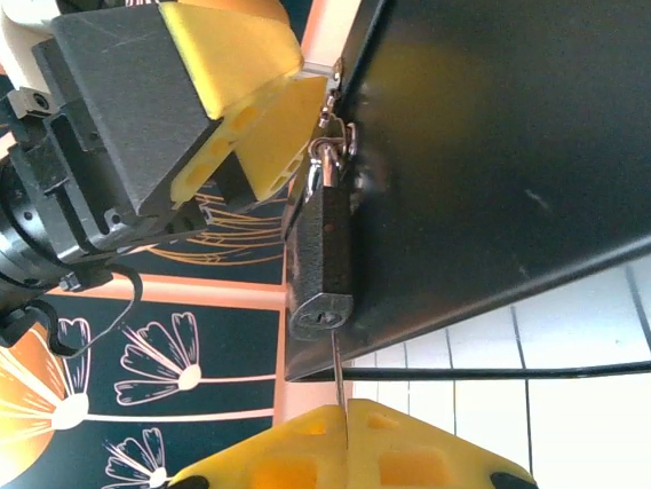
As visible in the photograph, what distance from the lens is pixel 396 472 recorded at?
0.229 feet

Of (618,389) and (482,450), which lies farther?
(618,389)

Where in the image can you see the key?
(338, 377)

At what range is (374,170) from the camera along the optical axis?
0.347ft

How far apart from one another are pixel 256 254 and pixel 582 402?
1.922 ft

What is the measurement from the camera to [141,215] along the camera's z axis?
0.452 ft

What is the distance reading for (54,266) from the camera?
0.615 feet

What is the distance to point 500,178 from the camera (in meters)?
0.063

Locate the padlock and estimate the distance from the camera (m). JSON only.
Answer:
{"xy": [320, 262], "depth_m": 0.102}

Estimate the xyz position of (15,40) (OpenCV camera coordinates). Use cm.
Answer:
(-11.4, -7.5, 17.0)

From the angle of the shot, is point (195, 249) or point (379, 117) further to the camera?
point (195, 249)

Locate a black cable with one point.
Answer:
(484, 375)

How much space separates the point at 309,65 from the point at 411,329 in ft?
2.753

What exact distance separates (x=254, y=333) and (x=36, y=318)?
51.7 centimetres

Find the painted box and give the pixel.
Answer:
(518, 132)

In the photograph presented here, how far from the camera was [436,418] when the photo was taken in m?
0.417

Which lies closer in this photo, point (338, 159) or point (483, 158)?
point (483, 158)

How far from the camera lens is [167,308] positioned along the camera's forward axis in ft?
2.354

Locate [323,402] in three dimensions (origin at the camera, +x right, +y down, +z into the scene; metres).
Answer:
(-0.003, 0.258, 0.729)

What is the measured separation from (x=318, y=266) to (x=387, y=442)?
0.043 meters

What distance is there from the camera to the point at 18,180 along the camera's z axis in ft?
0.582
